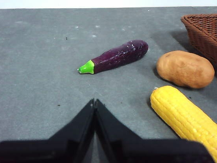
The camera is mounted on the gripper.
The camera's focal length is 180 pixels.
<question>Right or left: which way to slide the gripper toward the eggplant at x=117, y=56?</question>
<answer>Right, judging by the image.</answer>
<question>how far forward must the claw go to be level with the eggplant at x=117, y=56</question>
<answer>228 mm more.</answer>
